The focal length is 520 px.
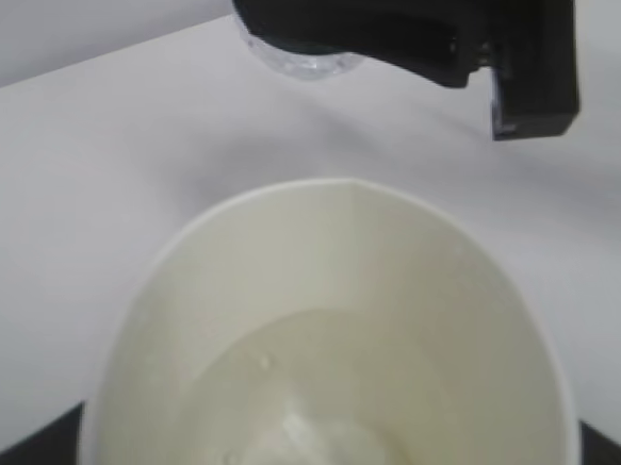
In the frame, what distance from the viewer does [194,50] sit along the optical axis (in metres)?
0.392

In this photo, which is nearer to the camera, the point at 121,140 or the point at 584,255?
the point at 584,255

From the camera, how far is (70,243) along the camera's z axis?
253 millimetres

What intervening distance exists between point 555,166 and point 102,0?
327mm

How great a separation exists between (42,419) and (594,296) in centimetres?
22.6

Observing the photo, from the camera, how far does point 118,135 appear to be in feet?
1.032

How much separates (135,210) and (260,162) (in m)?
0.073

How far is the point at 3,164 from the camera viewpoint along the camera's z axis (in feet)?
0.967

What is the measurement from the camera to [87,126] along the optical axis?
1.056 ft

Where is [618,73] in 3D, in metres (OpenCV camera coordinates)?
(0.219, -0.113, 0.370)

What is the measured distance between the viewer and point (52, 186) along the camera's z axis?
282 millimetres

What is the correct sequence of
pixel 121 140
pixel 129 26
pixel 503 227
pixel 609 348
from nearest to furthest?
pixel 609 348
pixel 503 227
pixel 121 140
pixel 129 26

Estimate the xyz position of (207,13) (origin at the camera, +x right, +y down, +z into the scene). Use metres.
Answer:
(-0.087, -0.185, 0.438)

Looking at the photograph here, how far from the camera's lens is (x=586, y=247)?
252 millimetres

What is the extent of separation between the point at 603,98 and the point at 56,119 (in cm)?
35.4

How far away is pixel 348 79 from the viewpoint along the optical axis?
1.187ft

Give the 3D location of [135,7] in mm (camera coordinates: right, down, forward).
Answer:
(-133, -171, 396)

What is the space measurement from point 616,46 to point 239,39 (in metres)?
0.291

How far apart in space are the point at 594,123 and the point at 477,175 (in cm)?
10.0

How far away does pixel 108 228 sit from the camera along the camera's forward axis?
0.260 meters

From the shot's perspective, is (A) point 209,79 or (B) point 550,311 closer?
(B) point 550,311

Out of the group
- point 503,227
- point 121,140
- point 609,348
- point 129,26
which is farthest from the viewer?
point 129,26

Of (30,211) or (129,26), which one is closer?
(30,211)
